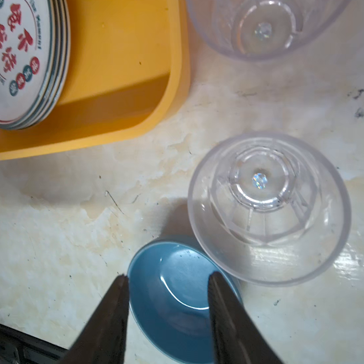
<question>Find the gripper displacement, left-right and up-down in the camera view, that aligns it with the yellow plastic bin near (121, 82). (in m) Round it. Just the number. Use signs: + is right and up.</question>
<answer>-0.05, 0.05</answer>
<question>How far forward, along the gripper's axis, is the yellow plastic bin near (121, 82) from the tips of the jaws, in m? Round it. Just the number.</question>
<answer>0.20</answer>
